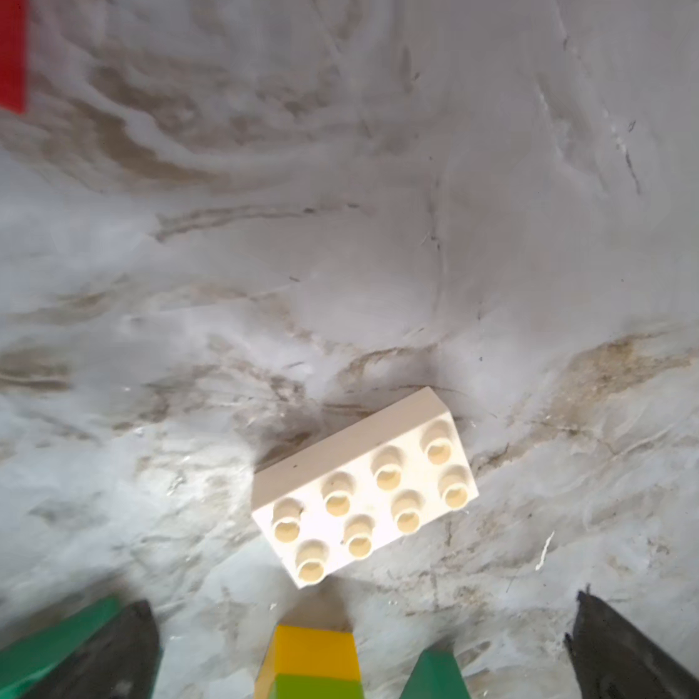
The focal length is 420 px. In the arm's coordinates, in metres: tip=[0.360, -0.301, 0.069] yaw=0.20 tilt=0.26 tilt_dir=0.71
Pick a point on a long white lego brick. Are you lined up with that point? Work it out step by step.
Long white lego brick: at (355, 493)
Where the gripper would land: (339, 524)
Offset right in the picture ≈ 0.006 m
Offset up in the picture ≈ 0.009 m
Picture right, in the arm's axes = (cos(yaw), sin(yaw)) = (cos(0.20), sin(0.20)) = (0.980, 0.199)
Picture up, in the arm's axes = (-sin(yaw), cos(yaw)) = (-0.199, 0.980)
Move = offset right × picture right + offset up × picture up = 0.006 × (0.980, 0.199) + 0.009 × (-0.199, 0.980) = (0.004, 0.010) m
Target = tip + move = (0.360, -0.301) + (0.004, 0.010) = (0.364, -0.291) m
Distance to move = √(0.004² + 0.010²) = 0.011 m
Lined up (within 0.02 m)? 0.011 < 0.02, so yes
